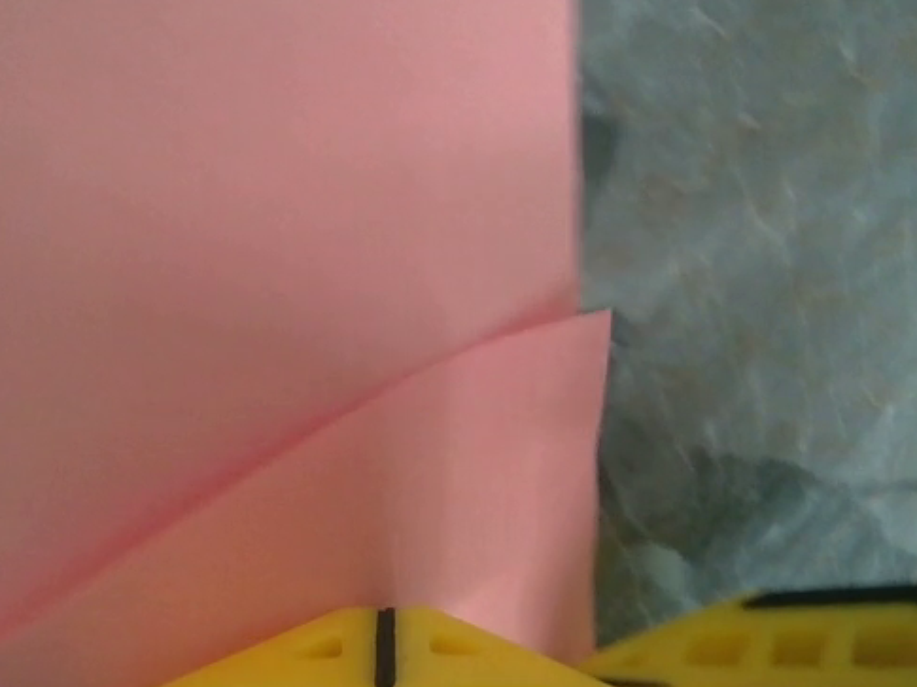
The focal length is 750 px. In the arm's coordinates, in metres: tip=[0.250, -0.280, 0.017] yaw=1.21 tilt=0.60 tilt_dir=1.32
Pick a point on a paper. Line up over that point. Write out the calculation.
Paper: pixel (146, 186)
Spot straight below the gripper: (359, 618)
Error right in the picture ≈ -0.021 m
Error up in the picture ≈ 0.057 m
Picture right, in the arm's axes = (cos(yaw), sin(yaw)) = (cos(1.21), sin(1.21)) = (0.353, 0.936)
Picture up, in the arm's axes = (-sin(yaw), cos(yaw)) = (-0.936, 0.353)
Move = error right × picture right + error up × picture up = -0.021 × (0.353, 0.936) + 0.057 × (-0.936, 0.353) = (-0.061, 0.000) m
Goal = tip + move = (0.250, -0.280) + (-0.061, 0.000) = (0.189, -0.280) m
Distance to move = √((-0.061)² + 0.000²) = 0.061 m
Lined up already (within 0.02 m)? 0.061 ≥ 0.02, so no
